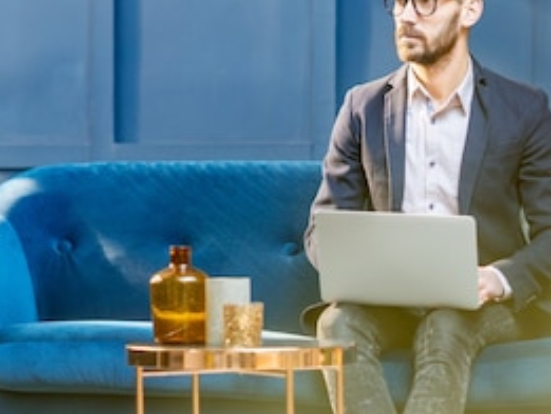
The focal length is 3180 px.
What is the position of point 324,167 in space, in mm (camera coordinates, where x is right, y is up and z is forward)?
(99, 79, 6481)

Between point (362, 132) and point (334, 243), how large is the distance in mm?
570

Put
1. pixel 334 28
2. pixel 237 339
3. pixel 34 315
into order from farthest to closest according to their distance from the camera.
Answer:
pixel 334 28, pixel 34 315, pixel 237 339

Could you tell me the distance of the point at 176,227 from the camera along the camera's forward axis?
278 inches

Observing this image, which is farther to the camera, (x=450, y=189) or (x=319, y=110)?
(x=319, y=110)

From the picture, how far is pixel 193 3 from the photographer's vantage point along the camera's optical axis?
27.5 feet

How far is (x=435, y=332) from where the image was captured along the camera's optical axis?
5.74 metres

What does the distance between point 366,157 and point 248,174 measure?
0.80 metres

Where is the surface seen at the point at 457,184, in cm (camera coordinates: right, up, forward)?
(35, 4, 622)

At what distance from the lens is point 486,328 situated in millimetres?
5936

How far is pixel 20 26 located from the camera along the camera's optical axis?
335 inches

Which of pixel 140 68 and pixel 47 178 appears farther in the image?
pixel 140 68

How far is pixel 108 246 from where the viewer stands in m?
7.07

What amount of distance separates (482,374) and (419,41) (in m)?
0.71

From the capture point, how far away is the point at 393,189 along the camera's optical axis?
245 inches

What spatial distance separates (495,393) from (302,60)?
99.3 inches

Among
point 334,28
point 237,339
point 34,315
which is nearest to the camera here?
point 237,339

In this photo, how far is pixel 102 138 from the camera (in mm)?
8398

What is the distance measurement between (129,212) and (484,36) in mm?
1464

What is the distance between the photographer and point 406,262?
5.74 meters

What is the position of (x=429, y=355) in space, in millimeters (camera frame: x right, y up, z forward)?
(277, -267, 5716)

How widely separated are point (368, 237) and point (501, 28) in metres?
2.50

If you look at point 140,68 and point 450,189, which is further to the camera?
point 140,68
